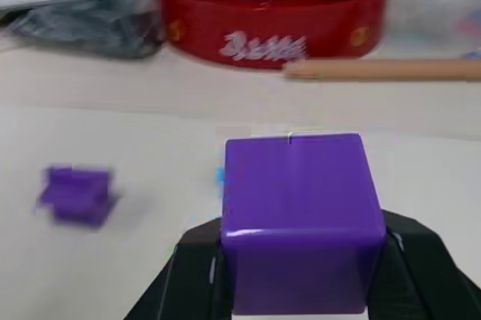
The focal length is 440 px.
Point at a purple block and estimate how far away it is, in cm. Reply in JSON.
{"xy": [299, 217], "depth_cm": 7.8}
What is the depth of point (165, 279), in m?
0.069
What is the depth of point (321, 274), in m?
0.081
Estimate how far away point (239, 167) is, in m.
0.090
